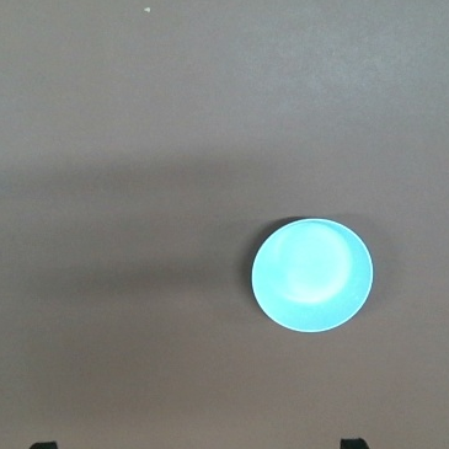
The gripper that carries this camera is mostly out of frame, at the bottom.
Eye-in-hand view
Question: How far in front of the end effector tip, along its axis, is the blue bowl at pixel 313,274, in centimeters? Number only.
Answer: 35.9

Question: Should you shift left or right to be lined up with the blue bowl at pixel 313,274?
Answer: right

